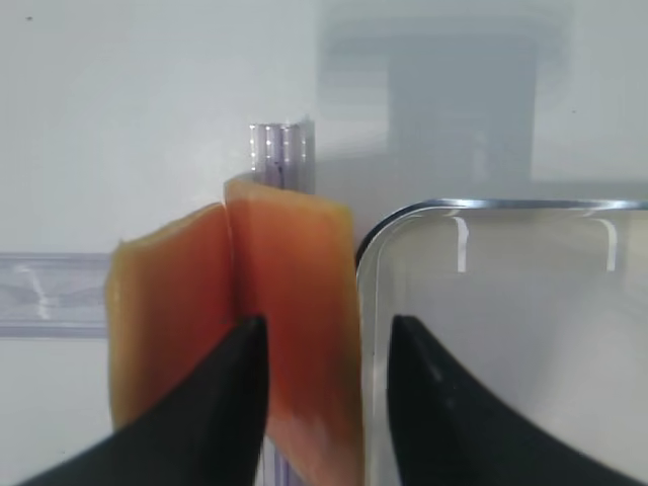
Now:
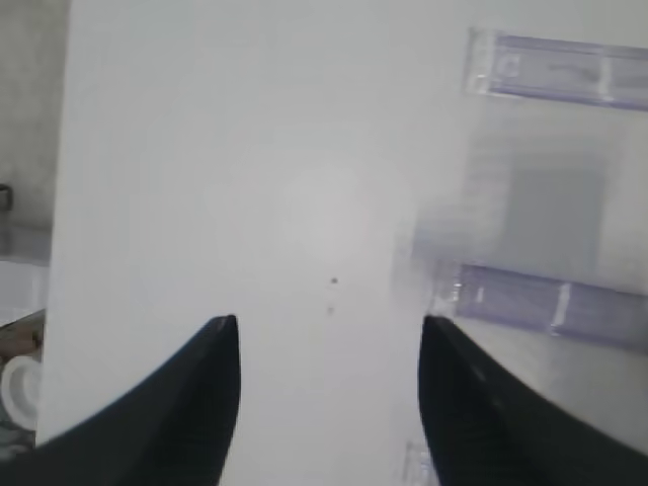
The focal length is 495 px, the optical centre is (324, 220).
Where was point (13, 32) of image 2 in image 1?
out of view
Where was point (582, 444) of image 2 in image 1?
on the gripper
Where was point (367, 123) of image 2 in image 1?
out of view
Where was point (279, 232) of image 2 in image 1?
out of view
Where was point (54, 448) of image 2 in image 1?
on the gripper
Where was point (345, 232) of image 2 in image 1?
out of view
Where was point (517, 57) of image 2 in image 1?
out of view
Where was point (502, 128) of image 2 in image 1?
out of view
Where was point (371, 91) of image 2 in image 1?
out of view
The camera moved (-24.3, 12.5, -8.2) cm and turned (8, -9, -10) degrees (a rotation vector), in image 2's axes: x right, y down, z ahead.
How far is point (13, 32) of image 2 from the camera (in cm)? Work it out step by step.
Match in image 1: out of view, so can't triangulate
Depth by eye ≈ 125.6 cm
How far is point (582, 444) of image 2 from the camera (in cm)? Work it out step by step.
Match in image 1: it moves with the camera, so can't triangulate
Depth by eye ≈ 6.7 cm
